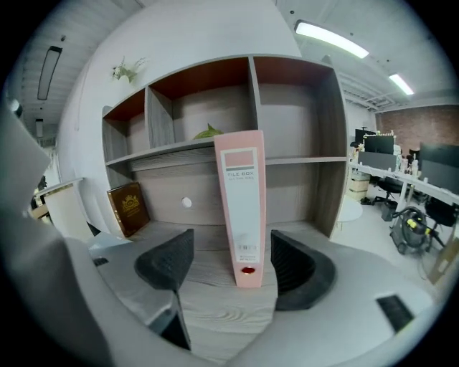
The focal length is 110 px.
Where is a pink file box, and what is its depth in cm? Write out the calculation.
Pixel: (244, 207)
Edge pixels: (223, 211), (265, 208)
Size in the image = sqrt((265 - 223)^2 + (211 - 208)^2) = 42 px
Actual size: about 5.5 cm
Distance = focal length * actual size / size in the image = 110 * 5.5 / 42 = 14.4 cm
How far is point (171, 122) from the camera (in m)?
0.353
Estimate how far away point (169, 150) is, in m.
0.282
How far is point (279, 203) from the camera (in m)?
0.399
